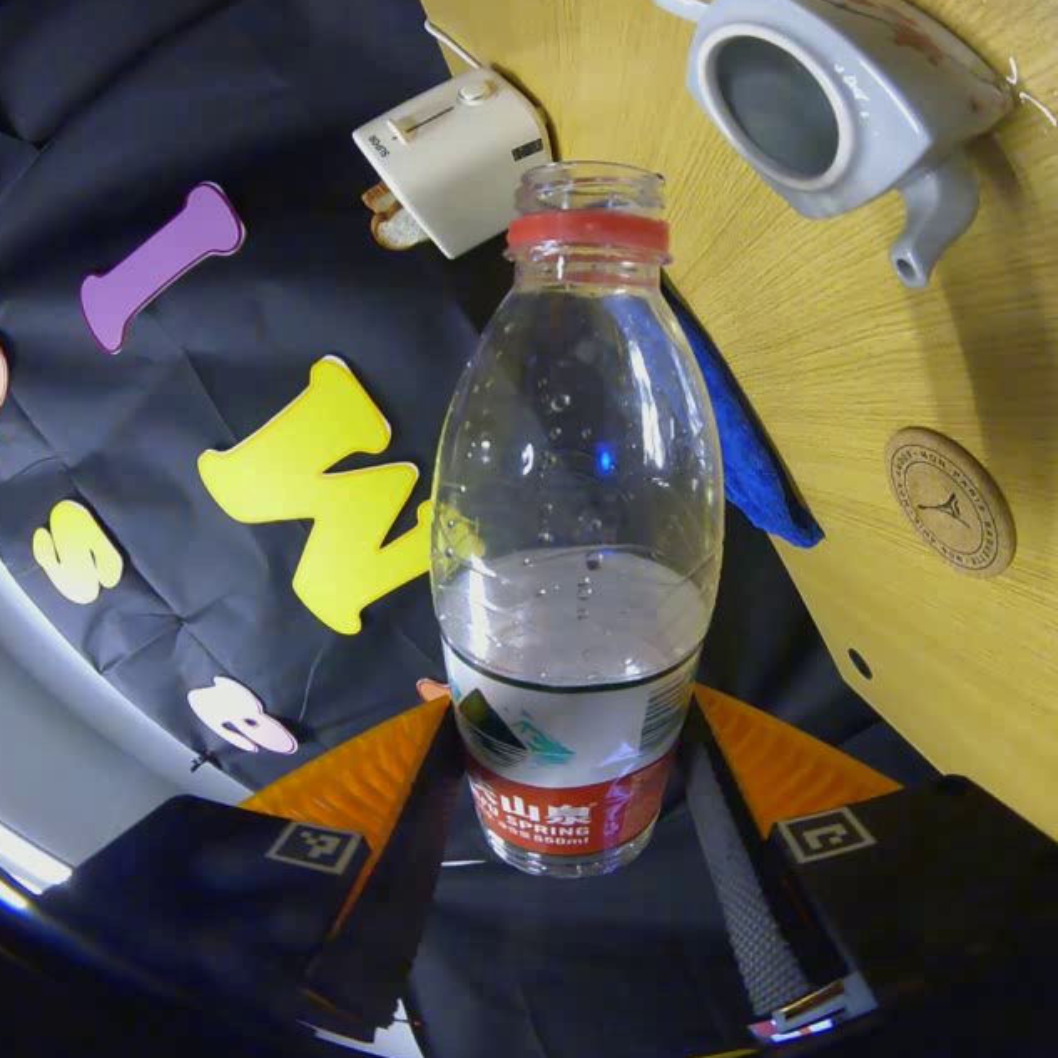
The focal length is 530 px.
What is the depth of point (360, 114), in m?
0.512
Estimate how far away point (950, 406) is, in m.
0.197
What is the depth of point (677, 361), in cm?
9.6
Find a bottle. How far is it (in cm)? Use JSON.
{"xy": [580, 467], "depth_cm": 9.0}
